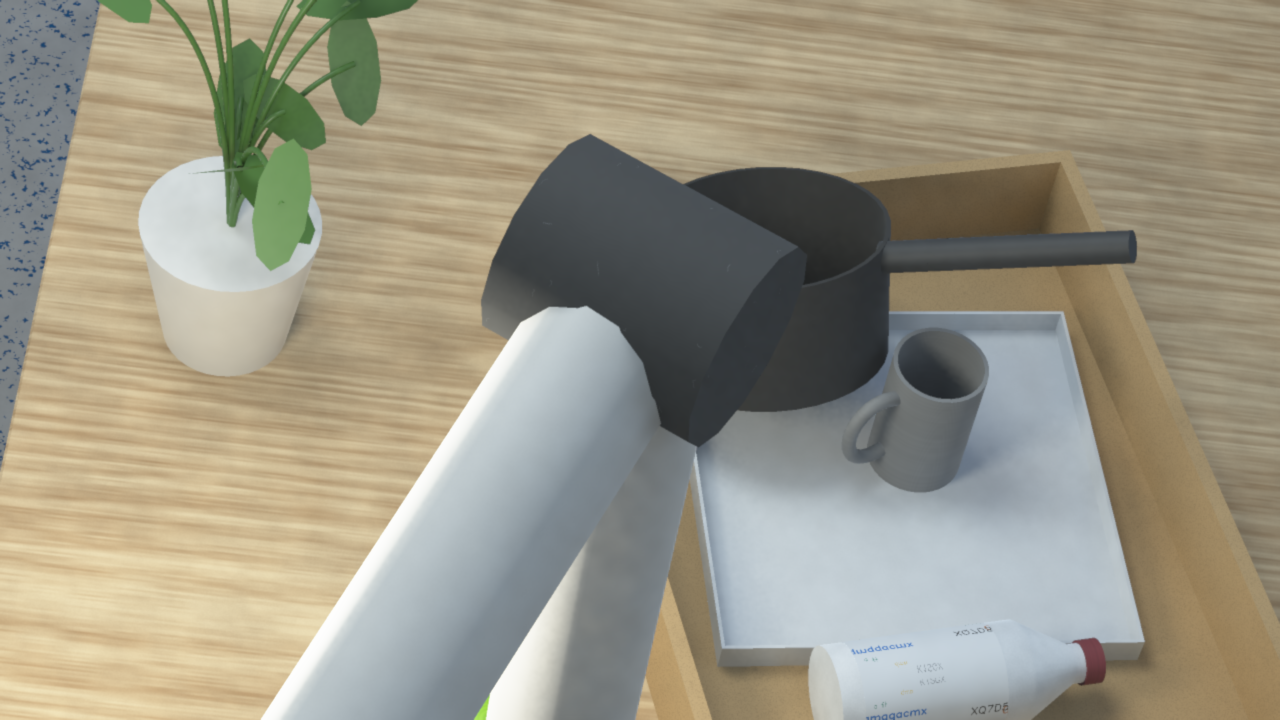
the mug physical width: 7 cm.
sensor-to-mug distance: 222 cm.
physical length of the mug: 11 cm.
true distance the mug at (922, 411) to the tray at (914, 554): 10 cm.
